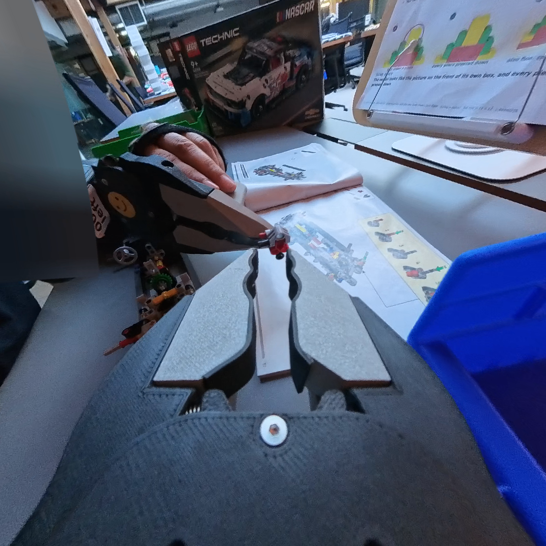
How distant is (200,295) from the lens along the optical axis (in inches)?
3.74

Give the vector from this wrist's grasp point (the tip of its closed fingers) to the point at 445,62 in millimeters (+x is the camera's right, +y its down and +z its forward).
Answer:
(218, -252, 137)

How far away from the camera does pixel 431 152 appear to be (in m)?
0.39

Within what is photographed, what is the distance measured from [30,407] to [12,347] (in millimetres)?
83

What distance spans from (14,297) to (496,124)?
567 mm

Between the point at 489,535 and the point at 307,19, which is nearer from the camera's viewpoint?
the point at 489,535

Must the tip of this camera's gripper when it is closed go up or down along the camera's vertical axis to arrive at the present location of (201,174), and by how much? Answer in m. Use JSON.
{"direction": "up", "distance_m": 0.069}

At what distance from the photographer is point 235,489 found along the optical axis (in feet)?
0.14

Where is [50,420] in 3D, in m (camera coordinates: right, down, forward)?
(-0.186, 0.123, 0.191)

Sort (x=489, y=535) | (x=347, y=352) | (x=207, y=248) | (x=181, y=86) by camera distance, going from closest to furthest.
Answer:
1. (x=489, y=535)
2. (x=347, y=352)
3. (x=207, y=248)
4. (x=181, y=86)

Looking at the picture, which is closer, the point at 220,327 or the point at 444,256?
the point at 220,327

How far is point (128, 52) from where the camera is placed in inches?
189.06

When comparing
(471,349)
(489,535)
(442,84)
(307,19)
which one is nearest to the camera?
(489,535)

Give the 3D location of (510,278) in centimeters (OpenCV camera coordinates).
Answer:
(10.5, 0.2, 10.2)

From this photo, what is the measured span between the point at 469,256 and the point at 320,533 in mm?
106

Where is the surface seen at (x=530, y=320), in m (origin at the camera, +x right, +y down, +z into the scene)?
(0.136, 0.025, 0.121)

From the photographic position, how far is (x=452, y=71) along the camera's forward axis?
0.28 m

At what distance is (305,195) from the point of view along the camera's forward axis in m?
0.35

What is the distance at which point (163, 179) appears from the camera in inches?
6.87

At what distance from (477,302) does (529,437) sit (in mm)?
86

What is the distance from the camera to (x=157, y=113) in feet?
2.50

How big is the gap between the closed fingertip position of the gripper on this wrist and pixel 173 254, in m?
0.22

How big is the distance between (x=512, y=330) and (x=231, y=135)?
0.89 meters

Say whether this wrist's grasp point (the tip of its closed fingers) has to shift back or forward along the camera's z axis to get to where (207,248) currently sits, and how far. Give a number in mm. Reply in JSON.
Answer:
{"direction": "forward", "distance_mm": 66}

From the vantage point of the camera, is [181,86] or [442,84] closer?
[442,84]

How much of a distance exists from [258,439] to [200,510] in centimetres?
1.4

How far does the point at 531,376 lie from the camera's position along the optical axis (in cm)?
14.3
